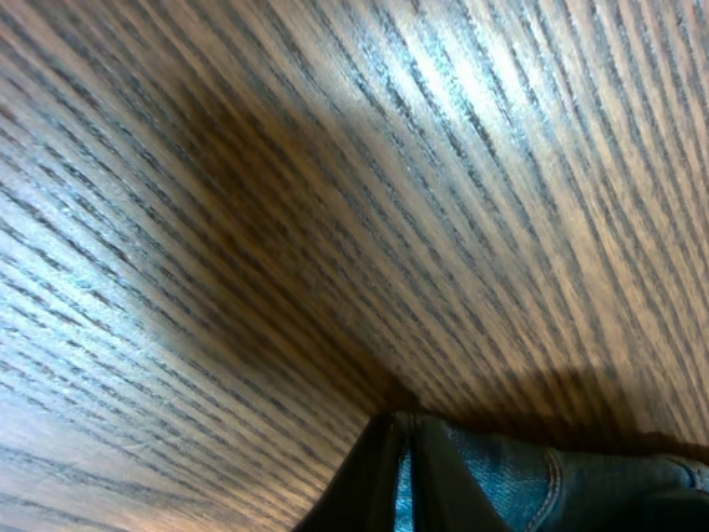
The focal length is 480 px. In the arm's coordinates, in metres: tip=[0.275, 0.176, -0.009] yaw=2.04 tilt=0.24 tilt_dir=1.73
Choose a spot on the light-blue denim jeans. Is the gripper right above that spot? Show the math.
Light-blue denim jeans: pixel (556, 489)
Where the gripper would land: (403, 437)
Offset right in the image ≈ 0.036 m
Offset up in the image ≈ -0.023 m
Image right, in the arm's axes = (cos(yaw), sin(yaw)) = (cos(2.04), sin(2.04)) = (-0.452, 0.892)
Image up, in the arm's axes = (-sin(yaw), cos(yaw)) = (-0.892, -0.452)
Move = offset right × image right + offset up × image up = 0.036 × (-0.452, 0.892) + (-0.023) × (-0.892, -0.452) = (0.004, 0.043) m
Target = tip + move = (0.275, 0.176) + (0.004, 0.043) = (0.279, 0.219) m
Length of the move = √(0.004² + 0.043²) = 0.043 m
Lined up (within 0.02 m)? 0.043 ≥ 0.02, so no
